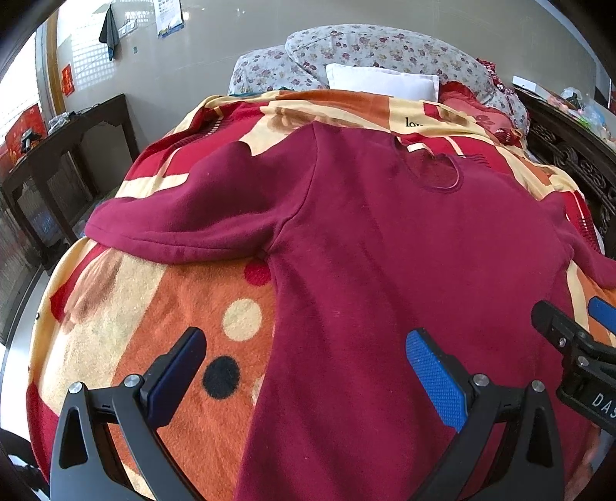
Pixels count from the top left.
What depth would a depth sensor at the camera report for the dark red long-sleeved shirt located at (385, 247)? Reply in plain English.
The camera is separated from the dark red long-sleeved shirt located at (385, 247) by 204 mm.
Quick one: the spot at pixel (320, 421) nearer the lens than the spot at pixel (238, 115)?
Yes
Order the spot at pixel (149, 158) and the spot at pixel (305, 250) by distance to the camera: which is closest? Reply in plain English.
Between the spot at pixel (149, 158) and the spot at pixel (305, 250), the one more in the foreground is the spot at pixel (305, 250).
How far is the spot at pixel (287, 220) from where the picture was taken? Reply in plain English.
Looking through the camera, the spot at pixel (287, 220) is about 204 mm away.
Looking at this photo, what's the depth of the spot at pixel (196, 319)? Reply in plain English.
The camera's distance to the spot at pixel (196, 319) comes out to 174 mm.
What's the depth to the spot at pixel (347, 319)? Reply in plain English.
The spot at pixel (347, 319) appears at a camera distance of 164 mm.
Between the spot at pixel (347, 319) and the spot at pixel (149, 158), what's the distance? Reply in plain English.
A string stretched from the spot at pixel (347, 319) to the spot at pixel (149, 158) would measure 423 mm.
